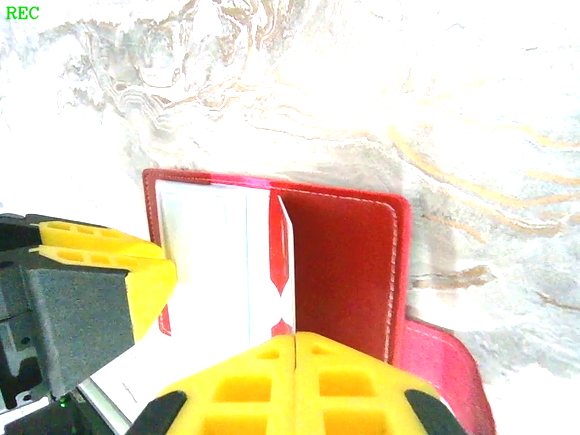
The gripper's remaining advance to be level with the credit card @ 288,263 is 0.04 m.
